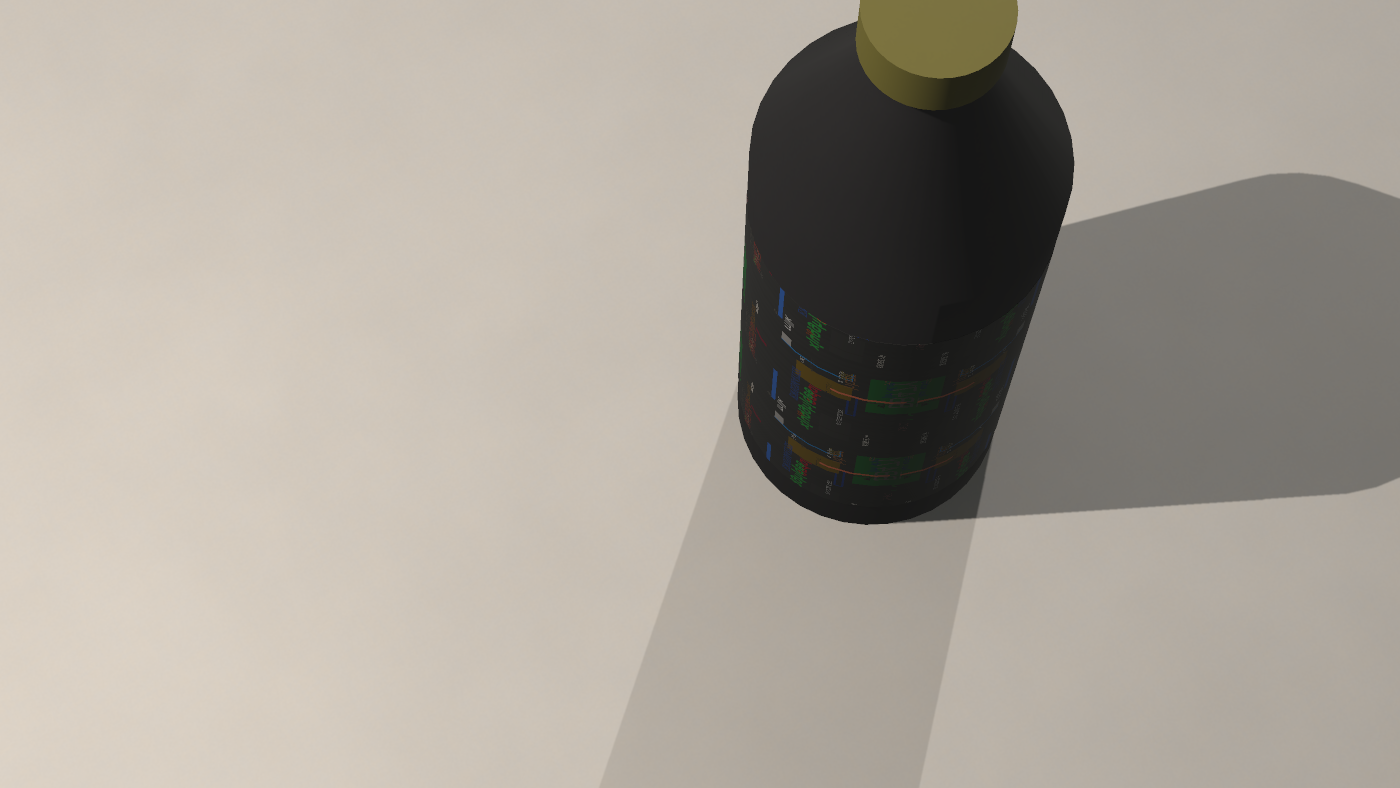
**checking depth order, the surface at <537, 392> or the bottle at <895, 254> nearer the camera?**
bottle at <895, 254>

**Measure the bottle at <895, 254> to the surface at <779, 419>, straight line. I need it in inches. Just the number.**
4.4

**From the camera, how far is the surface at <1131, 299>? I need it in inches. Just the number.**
27.2

